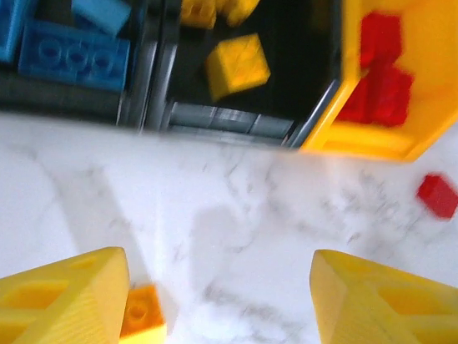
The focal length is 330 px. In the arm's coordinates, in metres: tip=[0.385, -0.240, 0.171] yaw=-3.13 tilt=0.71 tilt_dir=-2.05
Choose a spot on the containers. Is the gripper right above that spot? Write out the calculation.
Containers: at (218, 120)
Spot straight below the gripper: (141, 222)
Offset right in the image ≈ 0.043 m
Offset up in the image ≈ 0.071 m
Image right, in the arm's axes = (cos(yaw), sin(yaw)) = (cos(-3.13), sin(-3.13)) = (-1.000, -0.012)
Image up, in the arm's axes = (-sin(yaw), cos(yaw)) = (0.012, -1.000)
Move = offset right × image right + offset up × image up = 0.043 × (-1.000, -0.012) + 0.071 × (0.012, -1.000) = (-0.042, -0.072) m
Target = tip + move = (0.385, -0.240) + (-0.042, -0.072) = (0.343, -0.312) m
Distance to move = √((-0.042)² + (-0.072)²) = 0.083 m
Lined up (within 0.02 m)? 0.083 ≥ 0.02, so no
